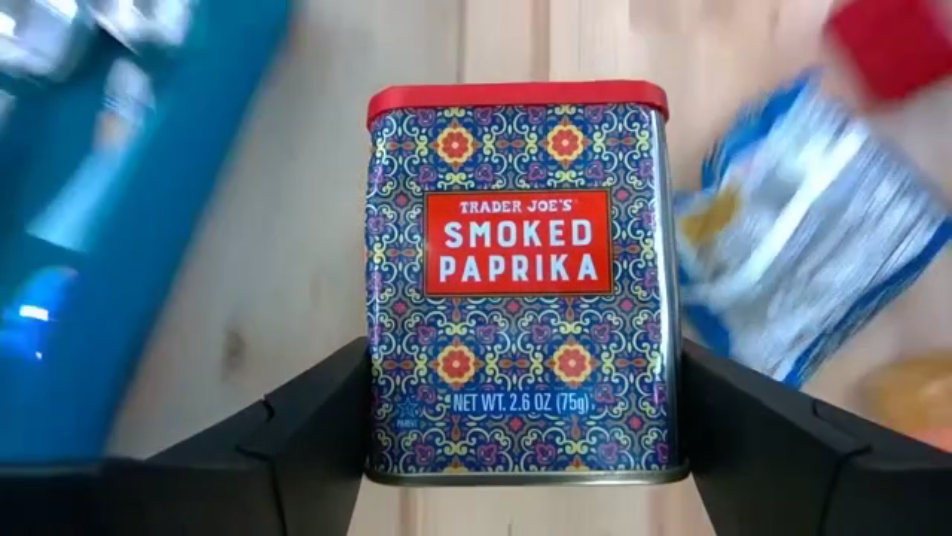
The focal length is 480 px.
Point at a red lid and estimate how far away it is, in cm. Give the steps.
Location: (518, 99)
Opposite edges: (367, 108), (664, 95)
Span in the image = sqrt((664 - 367)**2 + (108 - 95)**2) = 297 px
Physical span ~ 5.9 cm
Depth = focal length * physical span / span in the image = 480 * 5.9 / 297 = 9.5 cm
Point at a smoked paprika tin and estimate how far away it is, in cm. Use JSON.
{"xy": [518, 268], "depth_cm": 9.1}
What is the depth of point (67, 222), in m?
0.161
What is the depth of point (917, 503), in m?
0.051
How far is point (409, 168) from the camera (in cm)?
9.4
